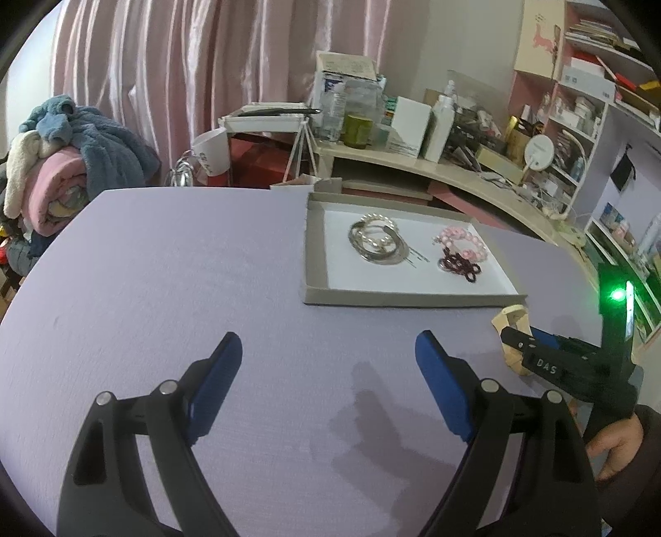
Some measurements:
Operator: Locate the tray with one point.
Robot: column 318, row 264
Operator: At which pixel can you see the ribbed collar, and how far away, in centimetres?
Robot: No ribbed collar in this image
